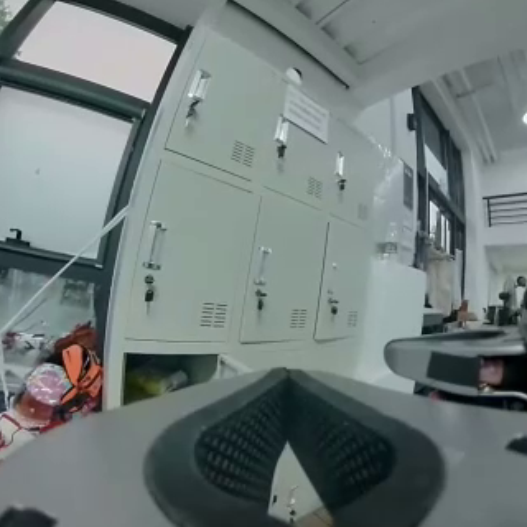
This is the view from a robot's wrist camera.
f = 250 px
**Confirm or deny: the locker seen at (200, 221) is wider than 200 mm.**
Yes

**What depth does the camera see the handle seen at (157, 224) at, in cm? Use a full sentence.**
From the lens, the handle seen at (157, 224) is about 53.8 cm away.

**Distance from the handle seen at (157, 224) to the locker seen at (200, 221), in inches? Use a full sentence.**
Measured in 3D, the distance from the locker seen at (200, 221) to the handle seen at (157, 224) is 4.2 in.

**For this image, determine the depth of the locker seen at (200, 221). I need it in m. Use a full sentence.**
Along the camera's viewing axis, the locker seen at (200, 221) is 0.603 m out.

